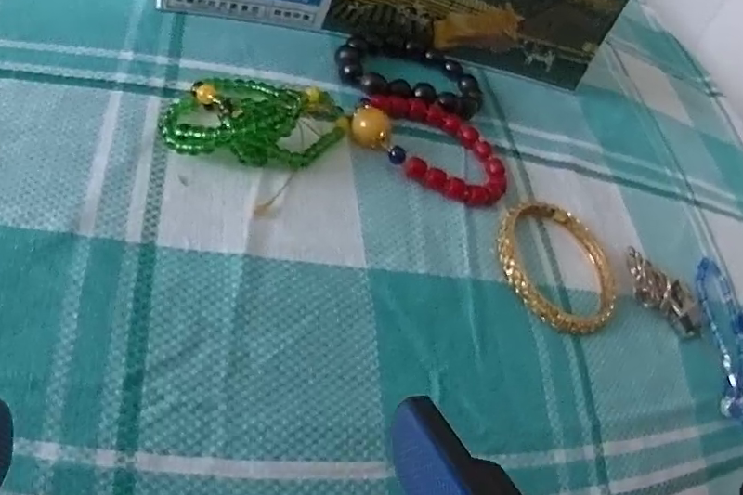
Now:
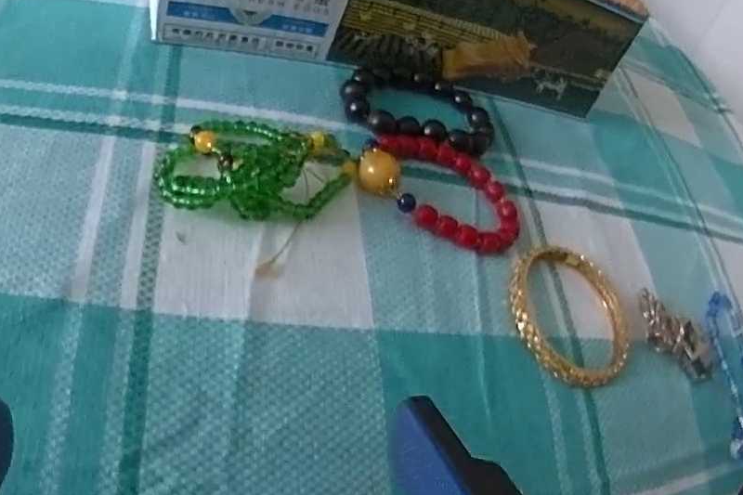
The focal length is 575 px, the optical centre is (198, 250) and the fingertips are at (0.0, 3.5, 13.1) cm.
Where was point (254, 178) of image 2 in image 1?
[253, 125]
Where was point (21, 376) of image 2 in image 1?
[31, 301]
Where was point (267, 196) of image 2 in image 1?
[265, 143]
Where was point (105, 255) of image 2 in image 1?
[112, 194]
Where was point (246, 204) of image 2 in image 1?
[245, 150]
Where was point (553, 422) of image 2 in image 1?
[541, 363]
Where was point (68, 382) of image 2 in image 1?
[75, 306]
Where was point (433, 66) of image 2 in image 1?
[424, 35]
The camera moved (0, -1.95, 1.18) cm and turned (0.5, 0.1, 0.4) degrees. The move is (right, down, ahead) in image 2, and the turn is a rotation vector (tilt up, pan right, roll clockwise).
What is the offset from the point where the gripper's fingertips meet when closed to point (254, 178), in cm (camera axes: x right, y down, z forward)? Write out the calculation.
In image 1: (253, 125)
Lens distortion: small
With the camera's turn undone = (253, 125) rotated by (-0.5, -0.1, -0.4) degrees = (251, 130)
Disparity in y = 130 - 178 = -48 px
Pixels from centre = 130 - 250 = -120 px
Depth = (focal length * move down - pixels from centre * move ahead) / disparity = (575 * (-1.95) - (-120) * 1.18) / (-48) = (-1121.25 - (-141.6)) / (-48) = -979.65 / (-48) = 20.4 cm
Right of the camera = (x - centre x) * depth / focal length = (254 - 198) * 20.4 / 575 = 2.0 cm
Down from the camera = (y - centre y) * depth / focal length = (178 - 250) * 20.4 / 575 = -2.6 cm
From the fingertips = (right, down, depth) - fingertips = (2.0, -2.6, 20.4) - (0.0, 3.5, 13.1) = (2.0, -6.1, 7.3) cm
Between the fingers? no
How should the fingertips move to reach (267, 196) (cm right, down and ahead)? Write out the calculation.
In image 1: (265, 143)
Lens distortion: small
With the camera's turn undone = (265, 143) rotated by (-0.5, -0.1, -0.4) degrees = (263, 148)
Disparity in y = 148 - 196 = -48 px
Pixels from centre = 148 - 250 = -102 px
Depth = (focal length * move down - pixels from centre * move ahead) / disparity = (575 * (-1.95) - (-102) * 1.18) / (-48) = (-1121.25 - (-120.36)) / (-48) = -1000.89 / (-48) = 20.9 cm
Right of the camera = (x - centre x) * depth / focal length = (267 - 198) * 20.9 / 575 = 2.5 cm
Down from the camera = (y - centre y) * depth / focal length = (196 - 250) * 20.9 / 575 = -2.0 cm
From the fingertips = (right, down, depth) - fingertips = (2.5, -2.0, 20.9) - (0.0, 3.5, 13.1) = (2.5, -5.5, 7.8) cm
Between the fingers? no
